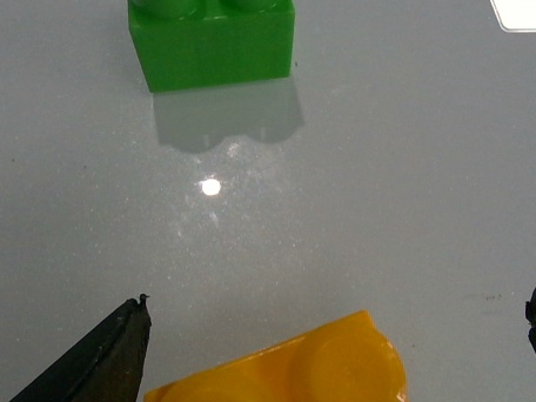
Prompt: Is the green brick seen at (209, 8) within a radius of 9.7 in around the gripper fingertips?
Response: Yes

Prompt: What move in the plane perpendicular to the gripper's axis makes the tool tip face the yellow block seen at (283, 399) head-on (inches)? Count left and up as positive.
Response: [0, -1]

